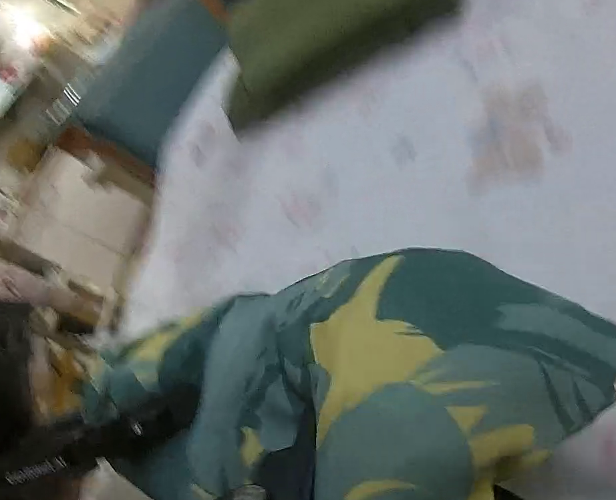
Input: What is the depth value of point x=188, y=156? (Unit: centimeters)
Output: About 52.9 cm
Input: Is the separation between point x=188, y=6 and the camera under 58 cm?
Output: No
Input: How far away does point x=582, y=85 sit from the point where this was shot? (Unit: centimeters)
Output: About 16.7 cm
Input: Could you estimate how far point x=45, y=300 is from the camera? (Unit: centimeters)
Output: About 129.8 cm
